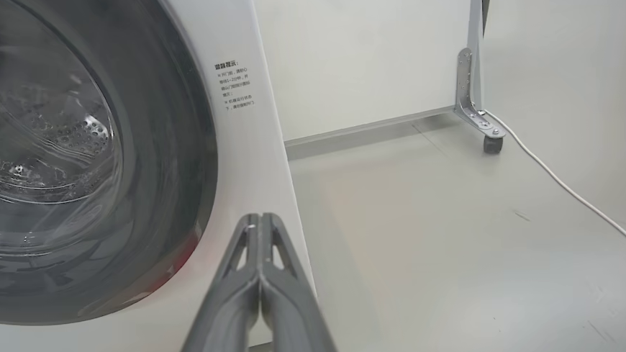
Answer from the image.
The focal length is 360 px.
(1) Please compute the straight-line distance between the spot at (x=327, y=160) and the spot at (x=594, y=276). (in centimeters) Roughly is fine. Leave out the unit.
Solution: 62
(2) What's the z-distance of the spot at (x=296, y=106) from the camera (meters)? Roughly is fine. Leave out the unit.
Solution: 0.98
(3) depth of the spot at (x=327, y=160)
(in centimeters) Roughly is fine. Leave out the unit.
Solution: 101
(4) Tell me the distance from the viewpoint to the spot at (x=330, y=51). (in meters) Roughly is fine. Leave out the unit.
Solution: 0.92
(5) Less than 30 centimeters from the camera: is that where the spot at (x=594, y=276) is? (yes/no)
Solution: No
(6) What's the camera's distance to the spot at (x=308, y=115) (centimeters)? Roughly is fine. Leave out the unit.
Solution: 100
